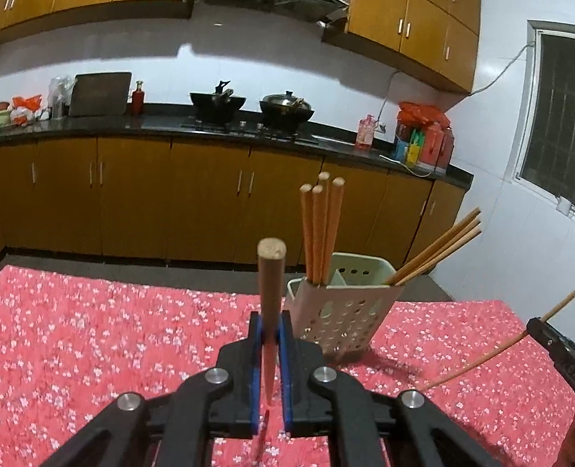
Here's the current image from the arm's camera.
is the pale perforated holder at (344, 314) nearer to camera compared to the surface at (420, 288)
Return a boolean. true
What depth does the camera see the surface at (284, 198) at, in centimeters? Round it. Looks like 146 cm.
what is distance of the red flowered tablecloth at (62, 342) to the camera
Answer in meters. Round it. Estimated at 0.26 m.
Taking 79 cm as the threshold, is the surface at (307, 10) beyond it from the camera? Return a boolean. true
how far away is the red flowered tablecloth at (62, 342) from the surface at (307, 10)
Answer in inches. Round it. 74 in
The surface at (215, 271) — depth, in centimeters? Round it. It's roughly 156 cm from the lens.
